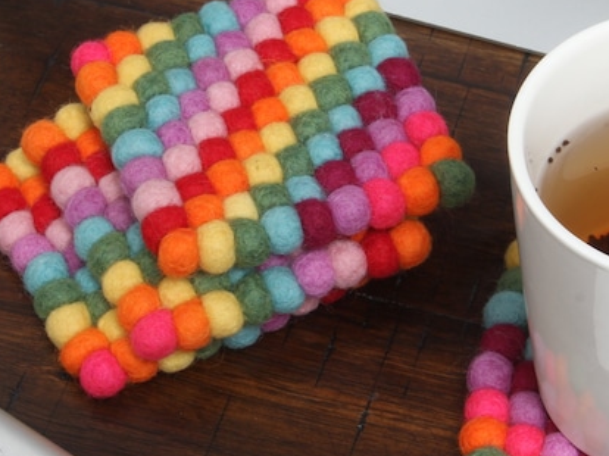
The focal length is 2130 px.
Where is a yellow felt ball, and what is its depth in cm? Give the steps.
Pixel: (215, 246)
Opposite edges: (214, 219), (218, 274)
Apparent size = sqrt((218 - 214)^2 + (274 - 219)^2) = 55 px
Real size: about 1.5 cm
Distance = focal length * real size / apparent size = 2130 * 1.5 / 55 = 58.1 cm
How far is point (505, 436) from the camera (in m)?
0.58
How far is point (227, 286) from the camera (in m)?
0.59
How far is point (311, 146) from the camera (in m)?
0.60
